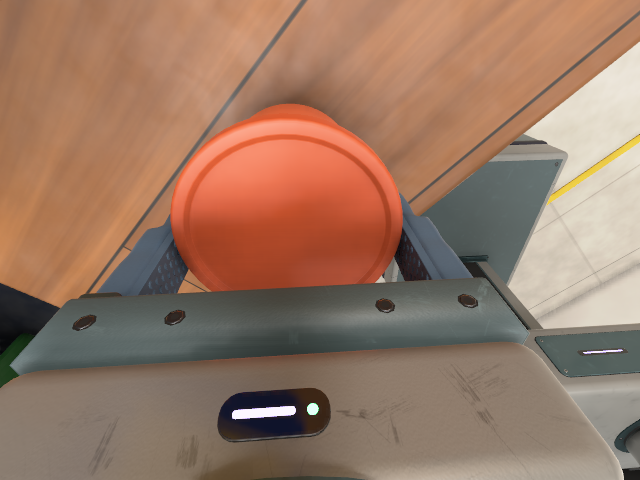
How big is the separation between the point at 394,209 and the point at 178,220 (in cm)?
8.5

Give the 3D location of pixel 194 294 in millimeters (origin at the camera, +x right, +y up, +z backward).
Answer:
(-32, -14, -76)

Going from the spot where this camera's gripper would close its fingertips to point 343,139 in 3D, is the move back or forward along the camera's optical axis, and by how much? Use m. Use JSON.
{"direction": "back", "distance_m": 0.061}

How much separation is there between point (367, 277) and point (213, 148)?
8.4 cm

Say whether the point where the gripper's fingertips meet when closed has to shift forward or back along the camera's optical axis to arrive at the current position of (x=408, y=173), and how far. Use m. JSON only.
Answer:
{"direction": "forward", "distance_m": 0.052}

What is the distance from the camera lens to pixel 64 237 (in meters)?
0.226

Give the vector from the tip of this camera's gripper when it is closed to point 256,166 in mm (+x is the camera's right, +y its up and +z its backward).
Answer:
(-8, 11, 56)

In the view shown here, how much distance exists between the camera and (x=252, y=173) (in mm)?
107

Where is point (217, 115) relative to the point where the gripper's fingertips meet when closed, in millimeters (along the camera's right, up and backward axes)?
(-49, 62, -22)

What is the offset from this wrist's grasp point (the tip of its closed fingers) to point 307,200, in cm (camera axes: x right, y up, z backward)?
(1.0, -0.1, 4.8)

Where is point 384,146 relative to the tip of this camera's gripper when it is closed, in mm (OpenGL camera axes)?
(59, 48, -40)

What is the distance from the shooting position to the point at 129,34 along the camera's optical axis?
0.159m

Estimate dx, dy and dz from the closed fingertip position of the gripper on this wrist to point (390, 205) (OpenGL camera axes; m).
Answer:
(0.043, -0.002, 0.046)

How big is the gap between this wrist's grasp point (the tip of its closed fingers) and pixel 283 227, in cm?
4.3

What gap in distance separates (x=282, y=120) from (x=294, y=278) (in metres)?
0.070

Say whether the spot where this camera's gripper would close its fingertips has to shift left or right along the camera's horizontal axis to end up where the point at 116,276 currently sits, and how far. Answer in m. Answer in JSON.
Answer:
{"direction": "left", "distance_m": 0.055}

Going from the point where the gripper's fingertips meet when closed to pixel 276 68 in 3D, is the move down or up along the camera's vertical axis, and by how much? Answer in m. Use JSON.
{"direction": "up", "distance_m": 0.084}

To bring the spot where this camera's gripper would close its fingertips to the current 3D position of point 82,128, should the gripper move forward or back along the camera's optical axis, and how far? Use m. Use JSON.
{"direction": "forward", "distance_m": 0.022}

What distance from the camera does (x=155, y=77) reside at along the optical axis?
17.1 cm

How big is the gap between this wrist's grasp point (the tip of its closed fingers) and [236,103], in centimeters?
8.0
